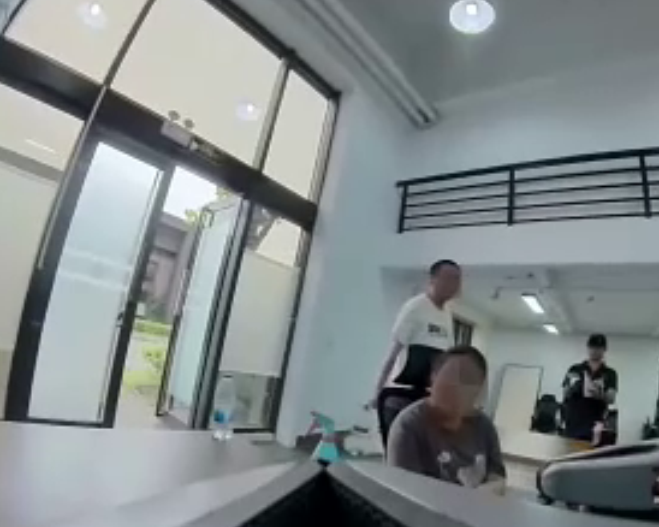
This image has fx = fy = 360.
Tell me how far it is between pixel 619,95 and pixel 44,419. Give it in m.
about 6.52 metres

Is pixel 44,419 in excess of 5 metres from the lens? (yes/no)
no

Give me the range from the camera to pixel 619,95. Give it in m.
about 3.54 metres

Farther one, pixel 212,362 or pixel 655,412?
pixel 655,412

